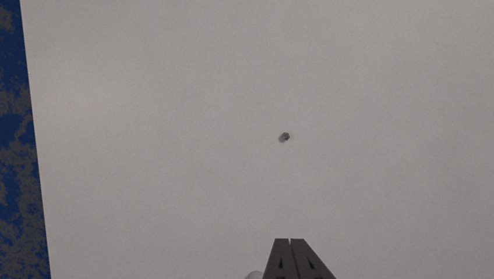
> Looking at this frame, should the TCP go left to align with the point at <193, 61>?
Yes
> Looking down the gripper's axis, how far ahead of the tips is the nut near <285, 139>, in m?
Approximately 0.28 m.
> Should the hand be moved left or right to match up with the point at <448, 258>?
Confirmed: right.
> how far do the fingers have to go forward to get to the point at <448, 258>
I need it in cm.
The point at <448, 258> is 28 cm ahead.
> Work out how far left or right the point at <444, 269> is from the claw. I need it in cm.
That's 25 cm to the right.
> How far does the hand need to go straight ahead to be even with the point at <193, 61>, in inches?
Still 11 in.
